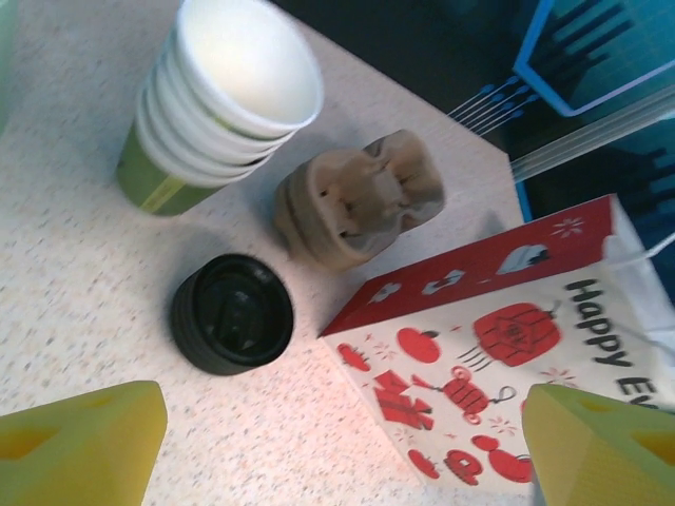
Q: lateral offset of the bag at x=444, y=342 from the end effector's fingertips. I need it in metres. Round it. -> right by 0.08 m
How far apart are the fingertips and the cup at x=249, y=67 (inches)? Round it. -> 9 in
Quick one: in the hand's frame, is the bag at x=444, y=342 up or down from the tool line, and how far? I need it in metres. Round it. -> down by 0.14 m
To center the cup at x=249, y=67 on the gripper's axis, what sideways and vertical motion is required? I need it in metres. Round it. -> left by 0.06 m; up by 0.06 m
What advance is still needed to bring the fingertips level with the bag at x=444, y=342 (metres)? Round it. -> 0.20 m
